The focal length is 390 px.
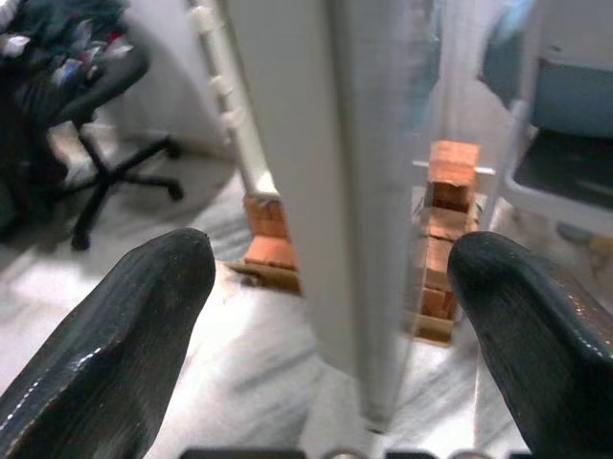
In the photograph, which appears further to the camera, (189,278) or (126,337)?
(189,278)

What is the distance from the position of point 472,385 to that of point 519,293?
0.855 m

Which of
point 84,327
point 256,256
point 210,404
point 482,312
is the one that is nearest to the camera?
point 84,327

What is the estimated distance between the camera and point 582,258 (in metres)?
0.886

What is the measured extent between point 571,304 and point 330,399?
842 millimetres

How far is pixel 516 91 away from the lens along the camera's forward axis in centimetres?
62.7

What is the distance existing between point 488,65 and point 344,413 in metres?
0.715

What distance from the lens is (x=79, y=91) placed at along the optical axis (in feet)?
3.380

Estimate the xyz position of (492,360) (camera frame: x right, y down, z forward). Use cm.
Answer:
(3.9, 2.8, 8.3)

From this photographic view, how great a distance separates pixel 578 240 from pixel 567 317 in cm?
102.3

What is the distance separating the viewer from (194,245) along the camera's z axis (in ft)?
0.297

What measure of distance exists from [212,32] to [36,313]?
94.9 centimetres

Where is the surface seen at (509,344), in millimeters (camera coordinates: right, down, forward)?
(39, 23, 76)

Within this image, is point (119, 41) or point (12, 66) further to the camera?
point (119, 41)

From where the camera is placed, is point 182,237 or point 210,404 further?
point 210,404

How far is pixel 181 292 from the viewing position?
3.26 inches

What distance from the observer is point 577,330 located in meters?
0.060

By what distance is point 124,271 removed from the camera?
7.1 cm

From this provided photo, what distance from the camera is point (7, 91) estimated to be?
0.932 meters

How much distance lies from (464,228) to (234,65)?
60.5cm

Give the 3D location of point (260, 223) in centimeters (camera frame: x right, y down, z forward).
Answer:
(-13.9, -1.5, 107.1)

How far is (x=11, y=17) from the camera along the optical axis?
1.023m

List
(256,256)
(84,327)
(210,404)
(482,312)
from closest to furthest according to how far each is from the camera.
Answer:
(84,327)
(482,312)
(210,404)
(256,256)
